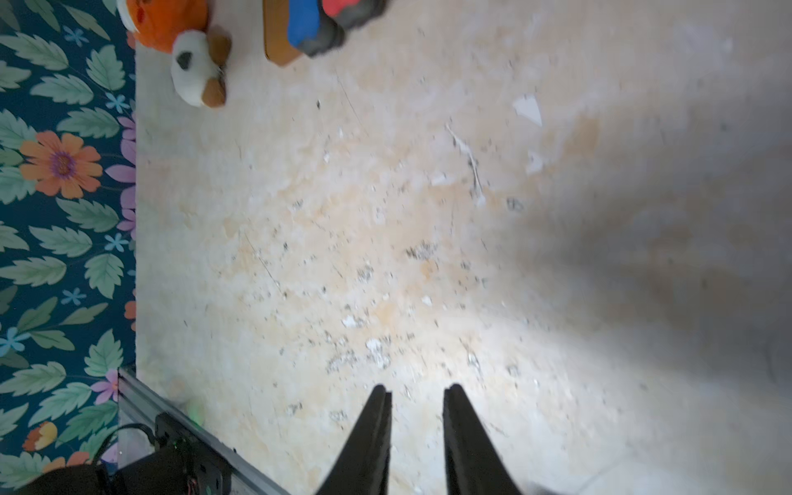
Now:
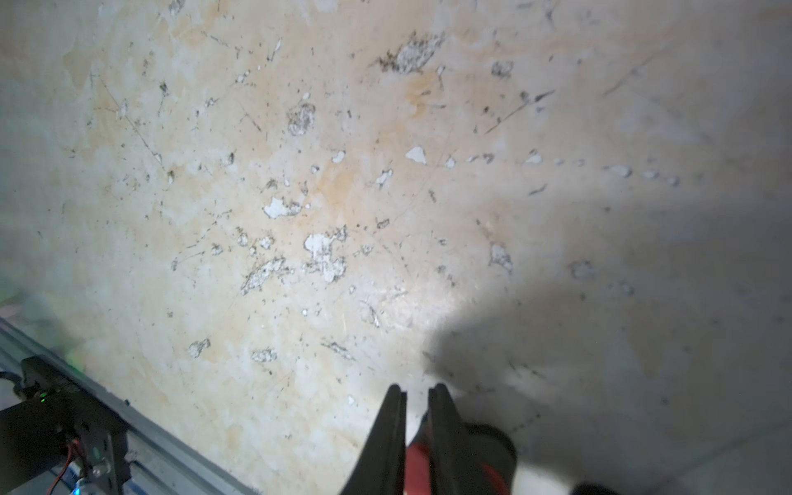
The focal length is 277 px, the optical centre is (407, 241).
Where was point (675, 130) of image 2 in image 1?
[544, 303]
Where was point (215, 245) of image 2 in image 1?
[310, 340]
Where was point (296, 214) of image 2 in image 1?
[361, 326]
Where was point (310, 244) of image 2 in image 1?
[369, 344]
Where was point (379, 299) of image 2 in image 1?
[410, 381]
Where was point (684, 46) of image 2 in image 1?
[541, 267]
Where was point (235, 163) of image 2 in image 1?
[326, 293]
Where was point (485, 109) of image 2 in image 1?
[459, 282]
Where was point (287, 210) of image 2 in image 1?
[356, 324]
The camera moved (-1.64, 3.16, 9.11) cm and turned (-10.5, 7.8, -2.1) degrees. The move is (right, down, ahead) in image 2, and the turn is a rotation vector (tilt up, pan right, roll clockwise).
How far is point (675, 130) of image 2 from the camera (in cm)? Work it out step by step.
In image 1: (544, 303)
Lens distortion: small
Corrected for the turn = (544, 303) rotated by (10.5, -7.8, 2.1) degrees = (496, 253)
Disparity in x = 496 - 675 = -179 px
Pixels from centre = 496 - 407 = 89 px
Depth = (focal length * move right - pixels from centre * move ahead) / disparity = (277 * (-1.64) - 89 * 9.11) / (-179) = (-454.28 - 810.79) / (-179) = -1265.07 / (-179) = 7.1 cm
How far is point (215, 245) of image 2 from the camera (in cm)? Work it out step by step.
In image 1: (310, 340)
Lens distortion: small
Corrected for the turn = (310, 340) rotated by (10.5, -7.8, 2.1) degrees = (268, 285)
Disparity in x = 268 - 215 = 53 px
Pixels from centre = 268 - 407 = -139 px
Depth = (focal length * move right - pixels from centre * move ahead) / disparity = (277 * (-1.64) - (-139) * 9.11) / 53 = (-454.28 - (-1266.29)) / 53 = 812.01 / 53 = 15.3 cm
